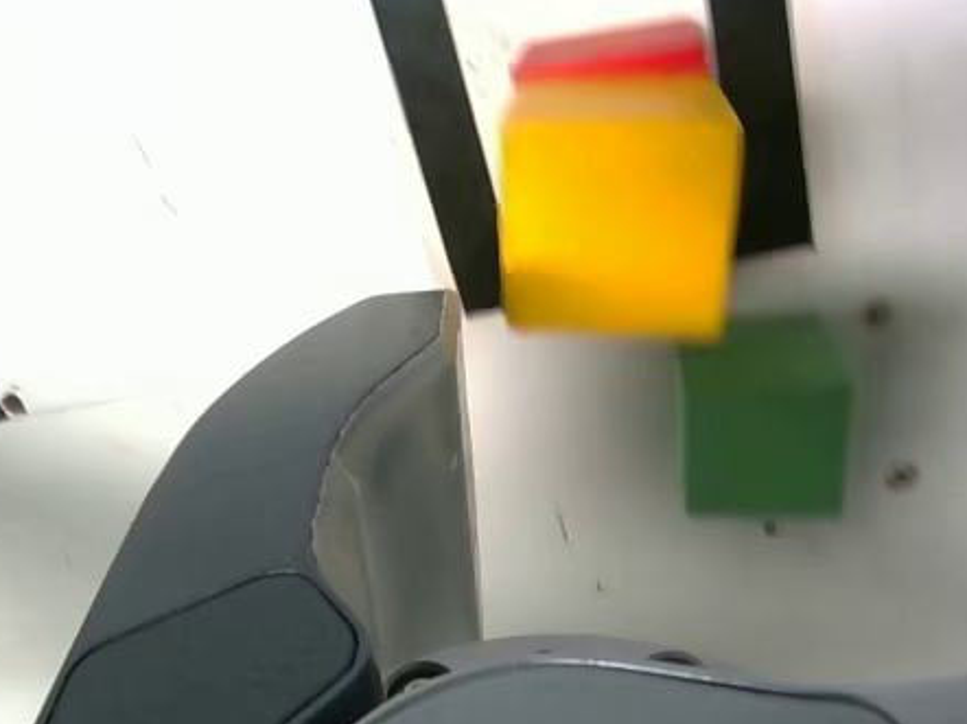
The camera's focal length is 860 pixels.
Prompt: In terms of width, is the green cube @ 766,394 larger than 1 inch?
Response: yes

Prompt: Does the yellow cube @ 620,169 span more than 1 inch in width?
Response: yes

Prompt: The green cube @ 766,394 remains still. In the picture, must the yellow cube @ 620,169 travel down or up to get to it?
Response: down

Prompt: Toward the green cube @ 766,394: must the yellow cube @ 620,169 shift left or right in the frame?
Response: right

